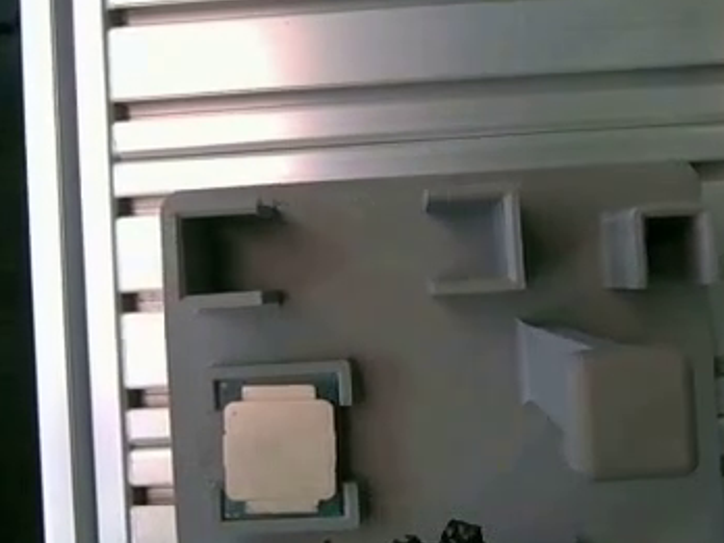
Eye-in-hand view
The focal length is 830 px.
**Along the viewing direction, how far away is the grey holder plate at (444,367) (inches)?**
Roughly 13.0 in from the viewpoint.

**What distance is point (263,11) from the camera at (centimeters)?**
The camera is 34.3 cm from point (263,11).

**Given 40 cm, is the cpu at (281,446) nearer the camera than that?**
Yes

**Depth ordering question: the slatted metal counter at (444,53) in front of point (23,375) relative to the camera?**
Yes

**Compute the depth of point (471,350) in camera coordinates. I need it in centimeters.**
Maybe 33.1 cm.

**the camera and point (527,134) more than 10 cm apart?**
Yes

